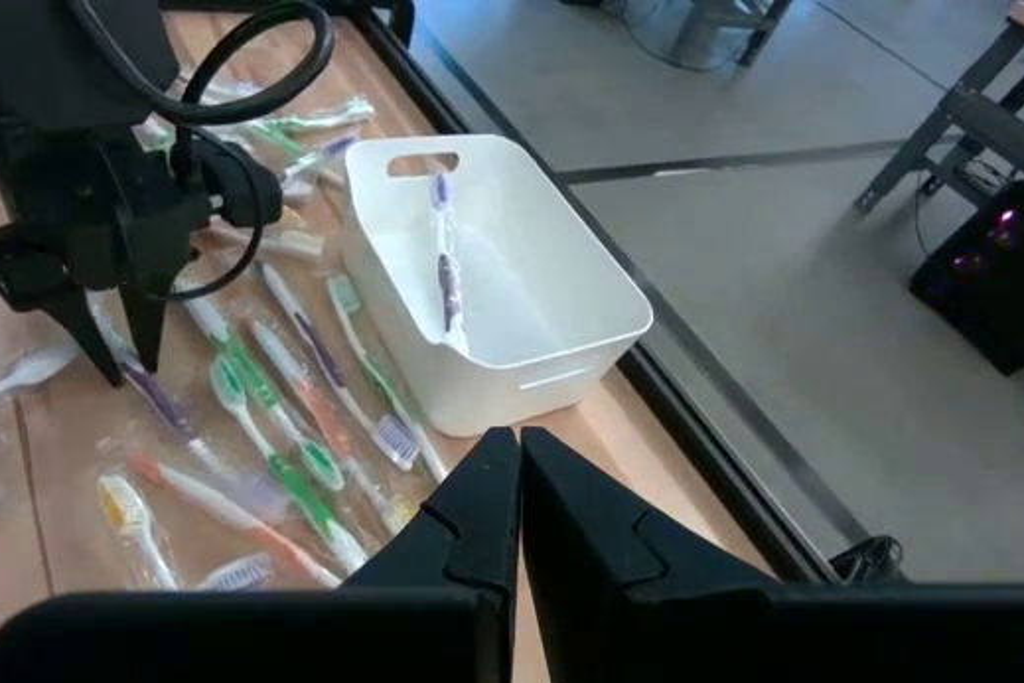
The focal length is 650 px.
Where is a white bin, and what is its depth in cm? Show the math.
Location: (559, 314)
Endpoints: (418, 139), (561, 405)
Apparent size = √((561 - 418)² + (405 - 139)²) = 302 px
True size ≈ 20.5 cm
Distance from the camera = focal length × true size / apparent size = 650 × 20.5 / 302 = 44.1 cm
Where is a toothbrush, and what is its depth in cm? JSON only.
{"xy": [225, 385], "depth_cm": 36.0}
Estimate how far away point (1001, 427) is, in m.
1.924
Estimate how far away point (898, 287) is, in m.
2.297
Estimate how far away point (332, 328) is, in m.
0.408
